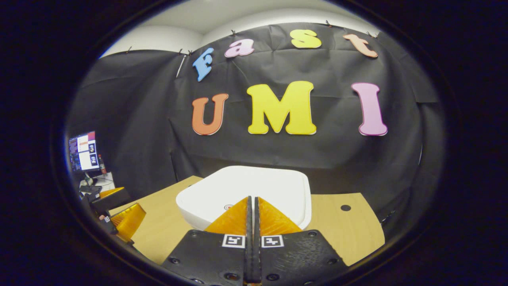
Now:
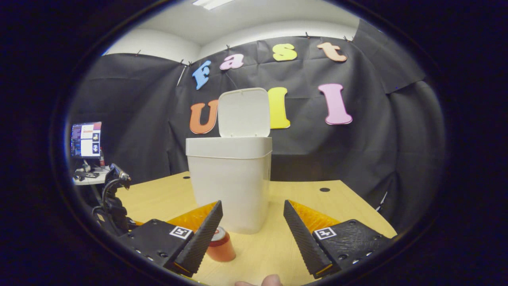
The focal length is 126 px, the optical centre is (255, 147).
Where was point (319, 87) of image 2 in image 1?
[352, 85]
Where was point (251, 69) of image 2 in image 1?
[264, 56]
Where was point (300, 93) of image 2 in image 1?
[328, 91]
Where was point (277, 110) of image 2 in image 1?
[301, 110]
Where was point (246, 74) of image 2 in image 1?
[258, 62]
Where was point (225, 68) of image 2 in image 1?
[231, 55]
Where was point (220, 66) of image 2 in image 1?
[225, 54]
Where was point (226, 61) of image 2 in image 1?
[231, 47]
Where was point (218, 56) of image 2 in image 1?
[222, 42]
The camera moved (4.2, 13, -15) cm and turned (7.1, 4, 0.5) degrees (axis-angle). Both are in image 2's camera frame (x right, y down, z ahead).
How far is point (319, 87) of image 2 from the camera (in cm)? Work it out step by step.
Same point in image 1: (352, 85)
Lens distortion: too large to triangulate
Depth by eye ≈ 62.2 cm
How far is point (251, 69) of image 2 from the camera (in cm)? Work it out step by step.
Same point in image 1: (264, 56)
Lens distortion: too large to triangulate
Depth by eye ≈ 80.7 cm
